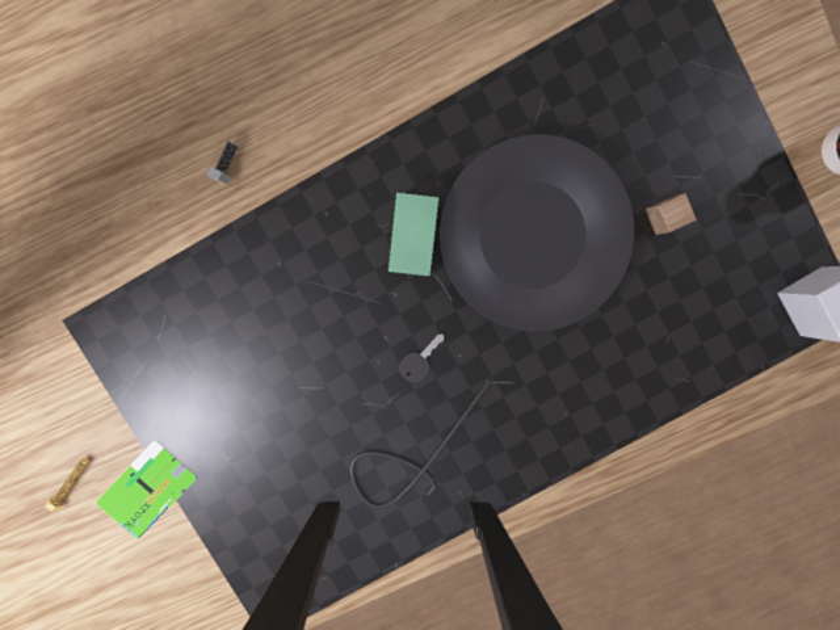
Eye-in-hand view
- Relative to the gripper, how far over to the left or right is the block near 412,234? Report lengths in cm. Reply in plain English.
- The horizontal offset in the image from the tool tip to the block near 412,234 is 0.6 centimeters right.
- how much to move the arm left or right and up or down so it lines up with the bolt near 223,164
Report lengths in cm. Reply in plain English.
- In the plane perpendicular to the gripper's axis, the tool must move to align with the bolt near 223,164 by 16.0 centimeters left and 17.9 centimeters up.
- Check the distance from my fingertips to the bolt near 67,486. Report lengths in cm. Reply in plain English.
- The gap from the gripper tips to the bolt near 67,486 is around 43.7 centimeters.
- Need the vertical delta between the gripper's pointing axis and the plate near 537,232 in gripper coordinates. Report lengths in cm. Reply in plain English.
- In the tool frame, the up-or-down offset from the tool line to the plate is 12.0 centimeters up.
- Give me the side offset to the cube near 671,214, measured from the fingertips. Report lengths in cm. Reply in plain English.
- Lining my fingers up with the cube near 671,214 takes a sideways move of 22.9 centimeters right.
